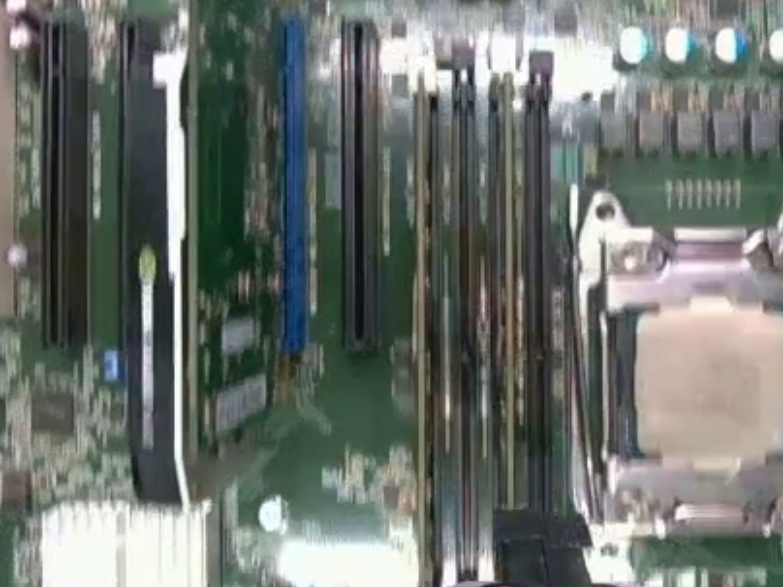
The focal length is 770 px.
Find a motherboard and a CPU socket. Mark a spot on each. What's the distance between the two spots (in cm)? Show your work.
Motherboard: at (551, 163), depth ≈ 21.6 cm
CPU socket: at (714, 429), depth ≈ 20.7 cm
Gap across the image ≈ 8.5 cm
Depth gap = 21.6 - 20.7 = 0.9 cm
Total distance = √(gap across the image² + depth gap²) = √(8.5² + 0.9²) = 8.5 cm
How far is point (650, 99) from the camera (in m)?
0.215
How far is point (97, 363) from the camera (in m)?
0.212
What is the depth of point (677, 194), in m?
0.215
